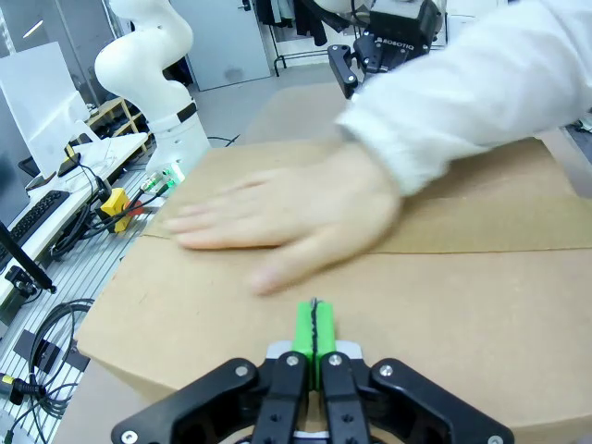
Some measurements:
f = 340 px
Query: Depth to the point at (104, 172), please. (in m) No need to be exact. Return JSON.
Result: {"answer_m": 0.81}
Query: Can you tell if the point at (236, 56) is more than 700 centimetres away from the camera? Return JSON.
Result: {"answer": false}
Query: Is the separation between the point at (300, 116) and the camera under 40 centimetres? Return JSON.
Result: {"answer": false}
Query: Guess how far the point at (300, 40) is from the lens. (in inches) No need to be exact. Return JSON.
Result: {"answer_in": 133}
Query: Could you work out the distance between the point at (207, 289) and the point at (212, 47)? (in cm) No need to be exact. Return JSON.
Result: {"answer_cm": 378}
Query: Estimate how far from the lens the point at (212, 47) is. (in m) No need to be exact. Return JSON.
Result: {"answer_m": 3.27}
